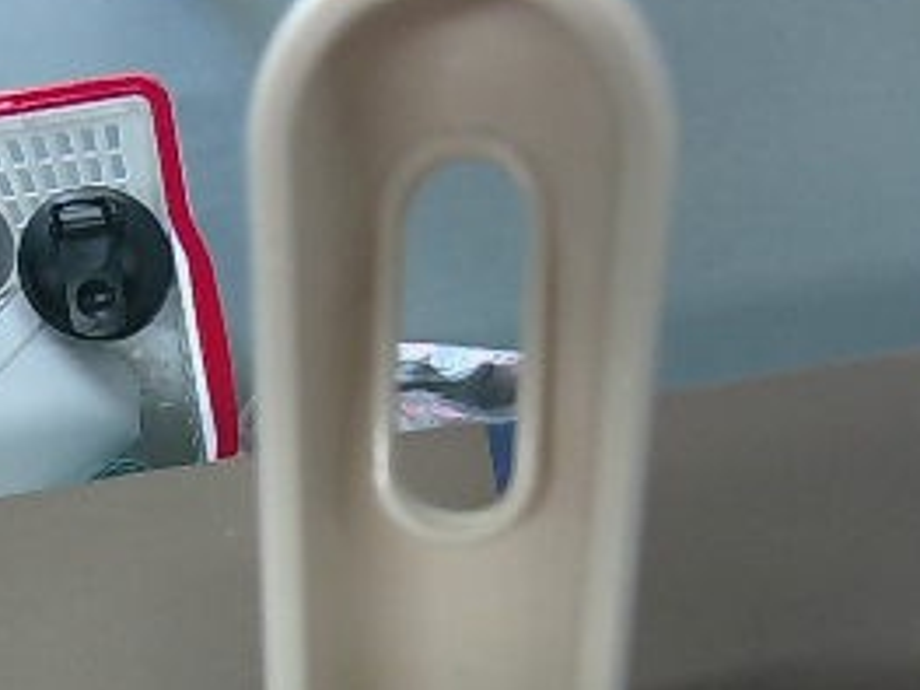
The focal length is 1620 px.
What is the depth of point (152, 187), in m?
1.035
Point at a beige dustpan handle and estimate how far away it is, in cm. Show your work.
Pixel: (446, 642)
Edge pixels: (267, 593), (627, 593)
Apparent span = 627 − 267 = 360 px
Actual span ≈ 3.1 cm
Distance = focal length × actual span ÷ apparent span = 1620 × 3.1 ÷ 360 = 13.9 cm
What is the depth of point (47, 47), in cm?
130.6
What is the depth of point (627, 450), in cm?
13.1
